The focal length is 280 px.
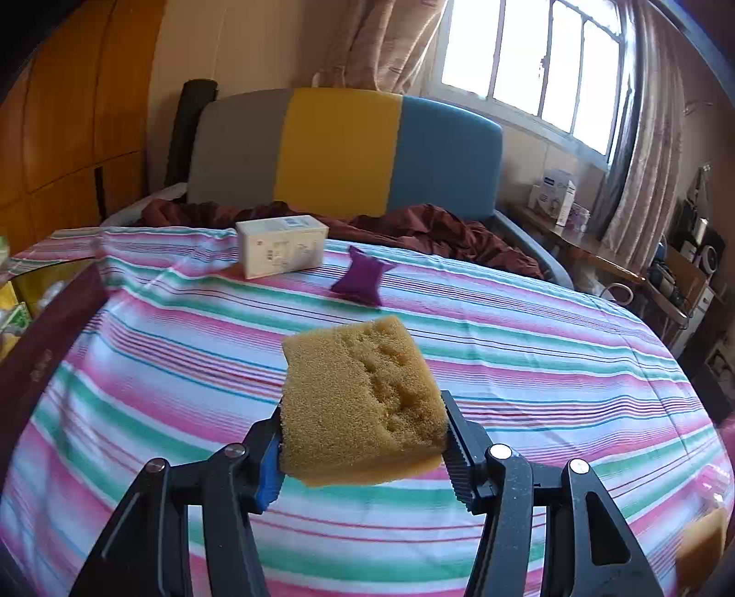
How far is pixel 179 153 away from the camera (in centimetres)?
80.9

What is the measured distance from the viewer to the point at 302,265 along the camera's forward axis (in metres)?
0.321

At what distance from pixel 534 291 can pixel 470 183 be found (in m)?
0.602

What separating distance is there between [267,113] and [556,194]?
1.162 m

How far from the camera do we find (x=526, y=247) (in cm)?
66.4

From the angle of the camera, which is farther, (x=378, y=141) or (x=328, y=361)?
(x=378, y=141)

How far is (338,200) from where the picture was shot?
2.801 ft

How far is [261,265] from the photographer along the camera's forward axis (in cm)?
28.7

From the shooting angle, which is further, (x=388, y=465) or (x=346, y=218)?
(x=346, y=218)

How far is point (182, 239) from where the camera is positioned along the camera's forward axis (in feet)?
1.186

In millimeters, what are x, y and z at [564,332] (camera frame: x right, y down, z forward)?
(265, 15, 310)

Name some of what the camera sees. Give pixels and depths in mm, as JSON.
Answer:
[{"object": "striped sheet", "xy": [528, 349], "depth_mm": 270}, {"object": "yellow sponge", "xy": [358, 399], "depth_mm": 98}]

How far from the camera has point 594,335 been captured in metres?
0.320

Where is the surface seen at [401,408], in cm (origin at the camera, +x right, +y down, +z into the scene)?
(1.3, 3.1, 9.7)

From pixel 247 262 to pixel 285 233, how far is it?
5.1cm

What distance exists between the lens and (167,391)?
157 millimetres

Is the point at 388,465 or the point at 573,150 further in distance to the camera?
the point at 573,150

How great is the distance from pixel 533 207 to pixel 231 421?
1358 mm
